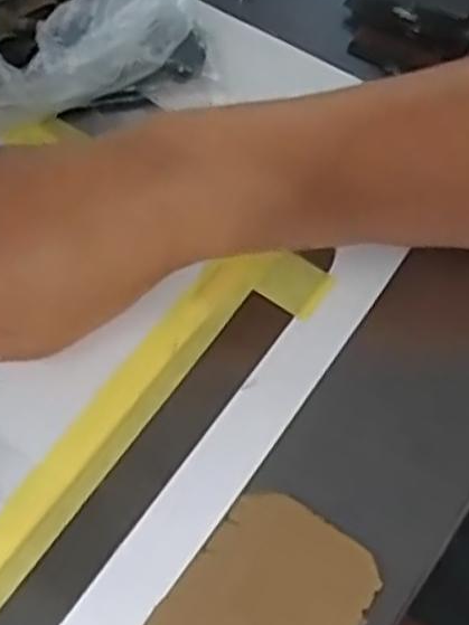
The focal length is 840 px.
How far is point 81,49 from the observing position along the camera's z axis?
382 mm

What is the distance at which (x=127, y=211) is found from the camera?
29.4cm

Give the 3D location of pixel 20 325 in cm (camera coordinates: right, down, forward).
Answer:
(-7.7, 0.5, 30.8)

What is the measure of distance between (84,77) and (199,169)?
11.9cm

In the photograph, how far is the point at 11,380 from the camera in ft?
1.12

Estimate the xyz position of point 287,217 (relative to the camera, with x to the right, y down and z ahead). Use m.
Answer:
(0.019, -0.034, 0.301)

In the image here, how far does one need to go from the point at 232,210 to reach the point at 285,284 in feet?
0.22

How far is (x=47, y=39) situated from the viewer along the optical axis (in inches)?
15.07

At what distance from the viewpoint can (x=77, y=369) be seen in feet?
1.10

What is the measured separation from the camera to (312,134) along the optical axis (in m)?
0.29

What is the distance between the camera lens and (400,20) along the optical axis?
41.1 centimetres

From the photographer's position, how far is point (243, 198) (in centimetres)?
29.4

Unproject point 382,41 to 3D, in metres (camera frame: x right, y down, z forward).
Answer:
(0.075, -0.138, 0.425)

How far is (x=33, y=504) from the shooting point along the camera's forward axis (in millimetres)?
318
